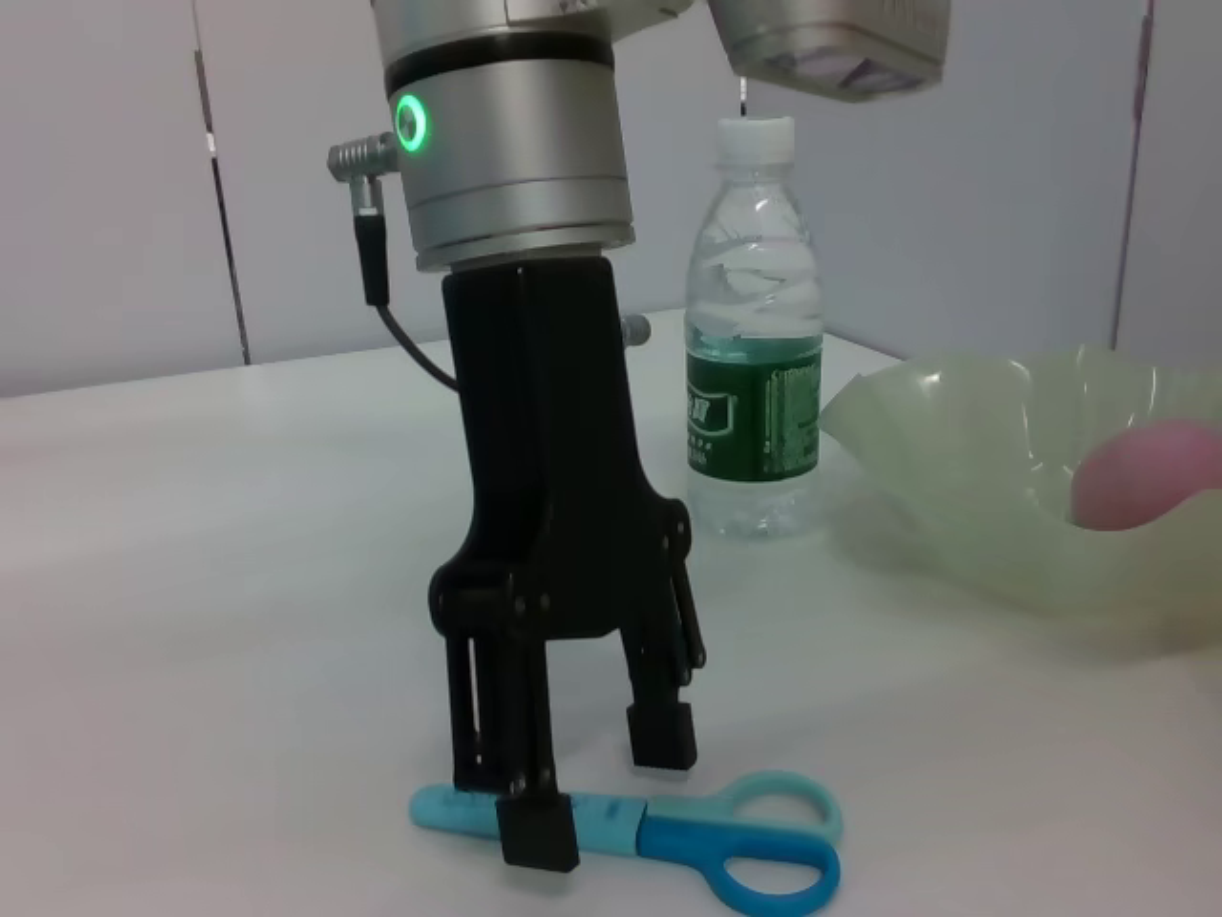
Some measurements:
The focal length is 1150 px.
If a lamp at the camera lit two equally pale objects, which would get more light, the scissors at [697, 831] or the bottle at [753, 323]? Format: JSON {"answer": "the scissors"}
Cutting away the image from the bottom up, is the scissors at [697, 831] gone before the white cap at [749, 142]? Format: JSON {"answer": "yes"}
If the camera fired its flash, would the scissors at [697, 831] catch more of that light than the bottle at [753, 323]? Format: JSON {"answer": "yes"}
